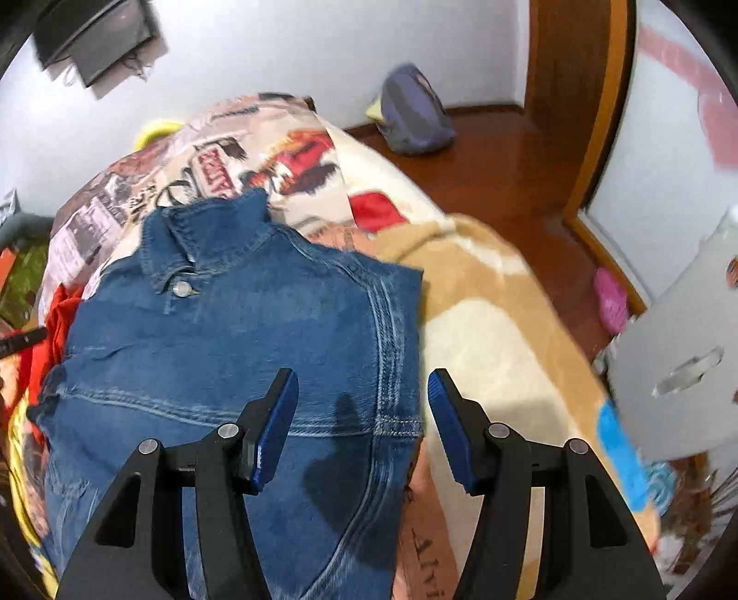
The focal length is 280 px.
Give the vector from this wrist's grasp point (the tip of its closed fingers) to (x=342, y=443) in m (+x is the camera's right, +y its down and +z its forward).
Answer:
(-0.012, 0.046, 0.028)

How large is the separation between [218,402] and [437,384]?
17.0 cm

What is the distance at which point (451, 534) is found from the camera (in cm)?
12.7

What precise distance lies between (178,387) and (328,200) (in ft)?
0.942

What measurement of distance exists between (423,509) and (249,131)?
2.002ft

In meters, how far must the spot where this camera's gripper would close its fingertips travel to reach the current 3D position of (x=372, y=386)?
0.040

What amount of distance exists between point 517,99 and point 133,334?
2.134 m

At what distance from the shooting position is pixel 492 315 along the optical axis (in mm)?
194

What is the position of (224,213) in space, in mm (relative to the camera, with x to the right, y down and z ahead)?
(-146, -99, 268)

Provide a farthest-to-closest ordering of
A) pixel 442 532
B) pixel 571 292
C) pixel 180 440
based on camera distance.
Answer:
pixel 571 292, pixel 180 440, pixel 442 532

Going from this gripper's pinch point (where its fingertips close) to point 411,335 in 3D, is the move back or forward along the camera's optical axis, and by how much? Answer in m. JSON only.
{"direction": "forward", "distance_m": 0.044}

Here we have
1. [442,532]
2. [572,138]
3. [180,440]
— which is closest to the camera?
[442,532]

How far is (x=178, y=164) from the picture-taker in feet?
1.334

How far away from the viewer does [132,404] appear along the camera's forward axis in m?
0.183

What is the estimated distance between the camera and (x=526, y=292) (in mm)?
222

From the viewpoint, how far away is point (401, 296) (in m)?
0.180

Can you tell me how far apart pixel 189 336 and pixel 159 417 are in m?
0.081

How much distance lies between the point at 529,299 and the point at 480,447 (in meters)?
0.194

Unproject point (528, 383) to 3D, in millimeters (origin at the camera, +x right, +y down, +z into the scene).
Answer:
(114, 53, 165)

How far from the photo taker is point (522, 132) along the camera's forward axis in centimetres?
122.9

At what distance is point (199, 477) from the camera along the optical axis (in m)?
0.054

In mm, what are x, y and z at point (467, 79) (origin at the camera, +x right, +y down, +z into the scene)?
(600, -1289, 1143)

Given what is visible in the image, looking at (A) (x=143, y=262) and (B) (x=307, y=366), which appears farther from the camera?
(A) (x=143, y=262)

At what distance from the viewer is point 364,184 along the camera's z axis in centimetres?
37.2

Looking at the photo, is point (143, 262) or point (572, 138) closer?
point (143, 262)

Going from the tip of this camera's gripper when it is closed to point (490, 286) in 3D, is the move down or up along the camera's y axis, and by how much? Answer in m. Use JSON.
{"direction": "up", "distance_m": 0.053}
